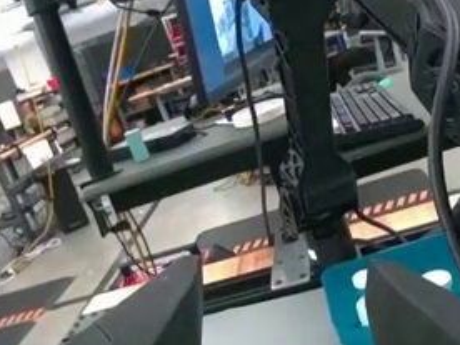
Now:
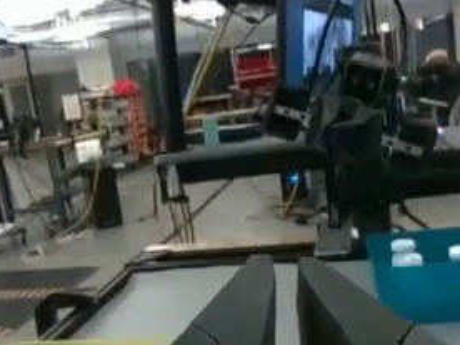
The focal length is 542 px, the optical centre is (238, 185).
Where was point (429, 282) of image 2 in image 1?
hidden
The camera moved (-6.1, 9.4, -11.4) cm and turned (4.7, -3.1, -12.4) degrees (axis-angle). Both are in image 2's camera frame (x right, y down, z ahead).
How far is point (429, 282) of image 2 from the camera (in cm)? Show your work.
Match in image 1: hidden, so can't triangulate
Depth by eye ≈ 59.0 cm
